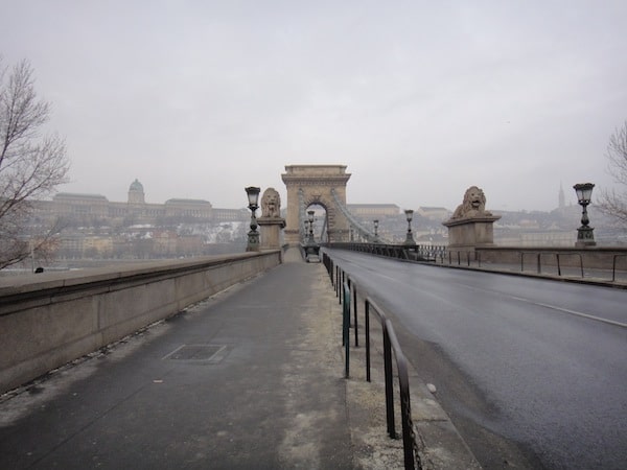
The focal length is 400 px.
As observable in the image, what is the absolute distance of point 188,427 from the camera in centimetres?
316

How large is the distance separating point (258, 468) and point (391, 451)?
2.92 feet

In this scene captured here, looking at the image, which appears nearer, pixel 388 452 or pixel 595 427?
pixel 388 452

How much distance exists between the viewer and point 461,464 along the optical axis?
256 cm

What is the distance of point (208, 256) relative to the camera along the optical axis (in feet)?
40.4

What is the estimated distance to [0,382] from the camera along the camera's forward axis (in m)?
3.64

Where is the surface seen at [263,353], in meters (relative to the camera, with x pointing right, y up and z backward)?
(-0.65, -1.56, -5.27)

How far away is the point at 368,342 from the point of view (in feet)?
14.0

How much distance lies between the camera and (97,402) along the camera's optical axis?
12.0 ft

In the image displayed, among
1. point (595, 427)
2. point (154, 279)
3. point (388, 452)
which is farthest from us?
point (154, 279)

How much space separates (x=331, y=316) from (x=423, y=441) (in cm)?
491

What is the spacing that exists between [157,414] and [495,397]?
3.19m

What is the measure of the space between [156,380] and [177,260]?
4864mm

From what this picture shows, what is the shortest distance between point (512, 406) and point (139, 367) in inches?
157

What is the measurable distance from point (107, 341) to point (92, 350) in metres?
0.35

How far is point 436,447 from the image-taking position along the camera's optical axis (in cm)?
278

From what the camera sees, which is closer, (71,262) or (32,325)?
(32,325)

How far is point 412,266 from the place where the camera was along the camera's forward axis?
24.5 m

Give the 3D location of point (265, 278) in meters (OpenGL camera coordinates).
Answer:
(-1.97, -1.79, -16.64)

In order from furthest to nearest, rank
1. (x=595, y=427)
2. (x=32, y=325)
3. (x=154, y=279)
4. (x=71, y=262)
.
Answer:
(x=71, y=262)
(x=154, y=279)
(x=32, y=325)
(x=595, y=427)

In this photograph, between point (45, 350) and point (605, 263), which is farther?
point (605, 263)

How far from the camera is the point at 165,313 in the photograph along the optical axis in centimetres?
757

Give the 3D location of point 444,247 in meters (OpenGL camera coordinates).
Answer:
(9.92, -0.91, -30.41)
